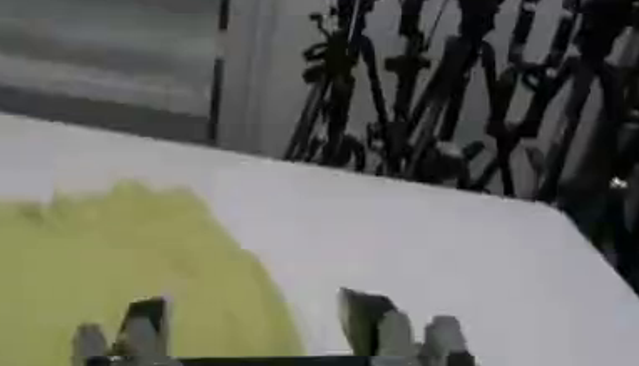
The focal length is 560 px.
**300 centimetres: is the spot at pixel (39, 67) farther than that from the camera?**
no

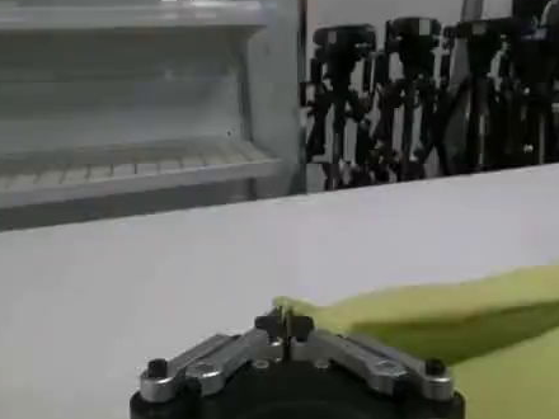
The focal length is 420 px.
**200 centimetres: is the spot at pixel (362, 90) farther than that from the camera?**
no

